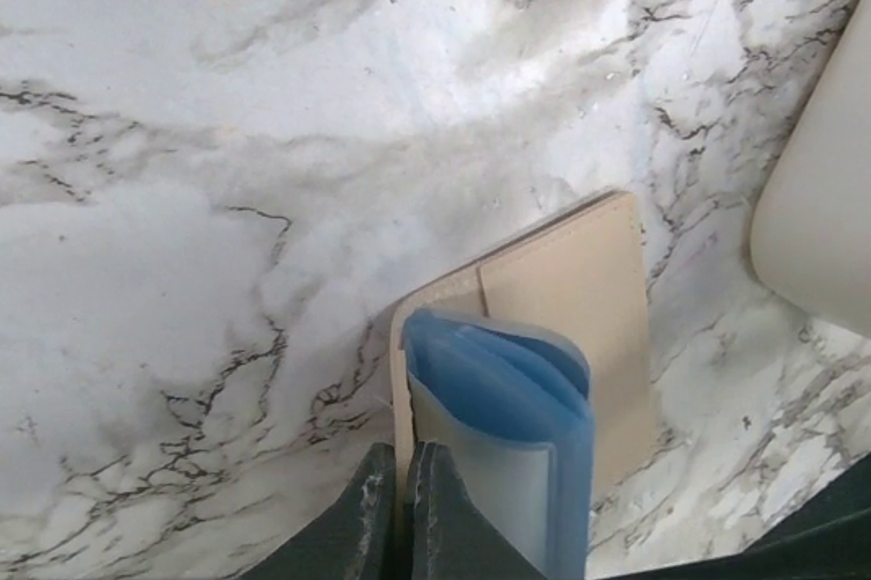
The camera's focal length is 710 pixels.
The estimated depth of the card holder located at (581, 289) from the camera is 21.4 centimeters.
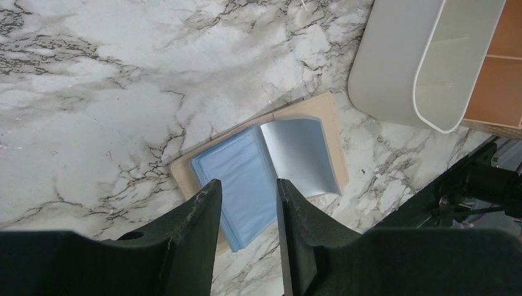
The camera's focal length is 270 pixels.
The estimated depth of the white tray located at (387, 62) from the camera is 24.7 centimeters.
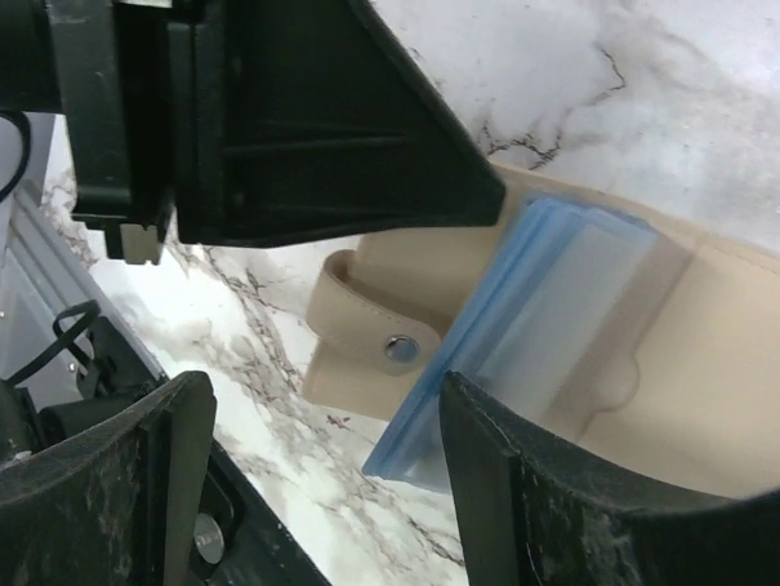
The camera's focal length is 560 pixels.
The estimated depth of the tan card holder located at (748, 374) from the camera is 15.2 centimeters.
